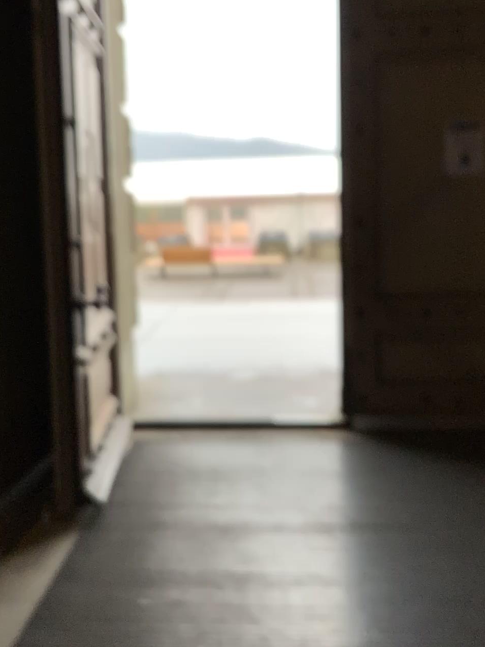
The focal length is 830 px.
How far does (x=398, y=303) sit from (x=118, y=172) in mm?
1779

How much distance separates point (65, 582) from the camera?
10.2 ft

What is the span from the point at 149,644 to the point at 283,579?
621 mm

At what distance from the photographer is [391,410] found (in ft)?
16.1

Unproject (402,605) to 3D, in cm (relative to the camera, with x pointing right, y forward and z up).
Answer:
(54, 291, -96)

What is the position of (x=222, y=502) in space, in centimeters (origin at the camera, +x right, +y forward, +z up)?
(-9, 387, -82)

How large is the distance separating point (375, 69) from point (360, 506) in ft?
7.97

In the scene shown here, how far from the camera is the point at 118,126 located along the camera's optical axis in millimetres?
4730

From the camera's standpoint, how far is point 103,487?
13.3 feet

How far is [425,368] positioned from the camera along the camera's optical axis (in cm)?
487

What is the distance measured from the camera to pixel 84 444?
3968 millimetres

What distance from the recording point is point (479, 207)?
476 cm

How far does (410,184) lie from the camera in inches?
187

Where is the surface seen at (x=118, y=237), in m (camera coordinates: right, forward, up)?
(-0.72, 4.82, 0.50)

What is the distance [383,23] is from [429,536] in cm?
284

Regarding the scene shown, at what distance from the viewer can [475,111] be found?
185 inches
